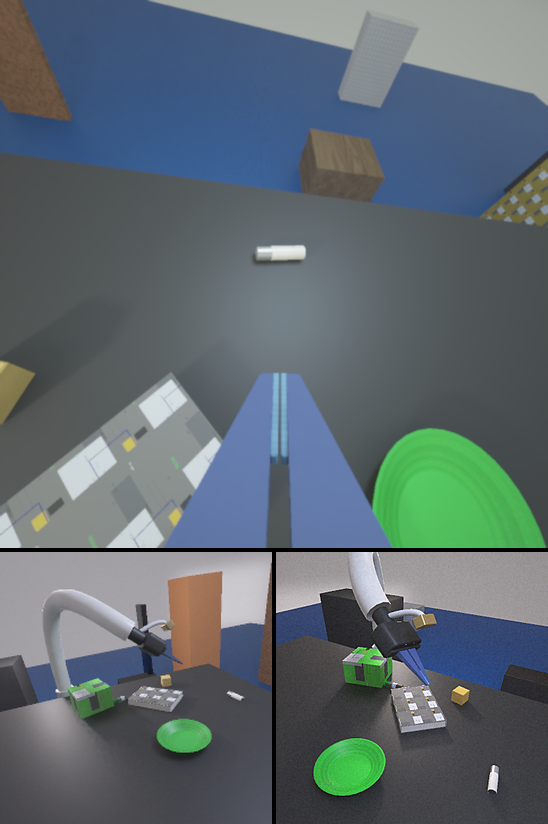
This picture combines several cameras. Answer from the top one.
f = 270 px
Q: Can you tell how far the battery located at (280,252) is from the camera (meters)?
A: 0.348 meters.
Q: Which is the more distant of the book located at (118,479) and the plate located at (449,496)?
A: The plate.
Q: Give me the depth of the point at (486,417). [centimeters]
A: 29.8 centimeters.
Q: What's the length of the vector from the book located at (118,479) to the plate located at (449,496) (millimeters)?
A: 287 millimeters.
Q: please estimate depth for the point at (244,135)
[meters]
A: 2.017 meters.
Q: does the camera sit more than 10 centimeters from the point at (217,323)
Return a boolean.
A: True
